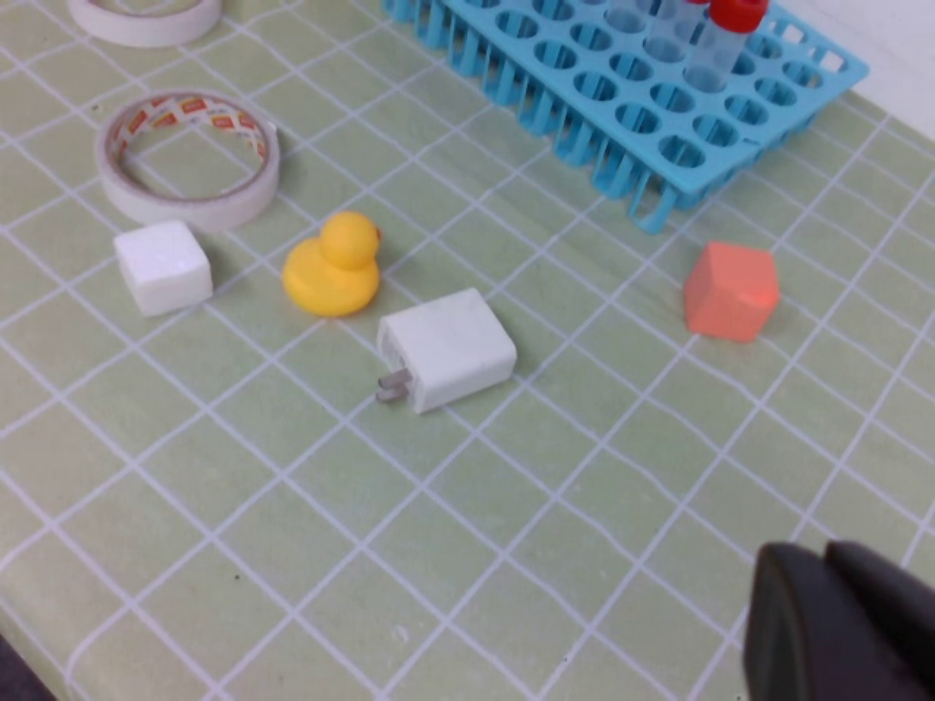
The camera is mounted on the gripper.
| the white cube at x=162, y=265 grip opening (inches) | 1.5 |
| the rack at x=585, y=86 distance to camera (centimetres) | 53.1 |
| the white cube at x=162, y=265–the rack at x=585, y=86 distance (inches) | 10.7 |
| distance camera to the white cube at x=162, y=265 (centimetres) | 41.5 |
